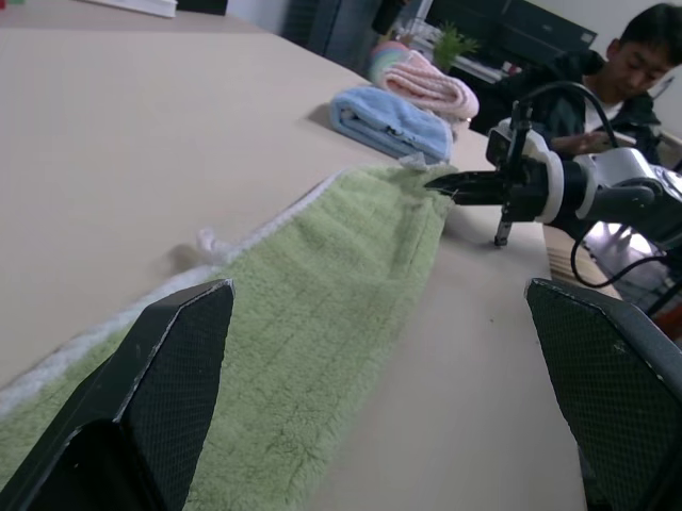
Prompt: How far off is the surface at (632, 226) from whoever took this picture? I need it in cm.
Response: 35.9

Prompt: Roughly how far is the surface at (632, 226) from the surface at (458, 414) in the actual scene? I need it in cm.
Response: 26.4

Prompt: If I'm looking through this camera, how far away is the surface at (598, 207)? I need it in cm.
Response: 34.5

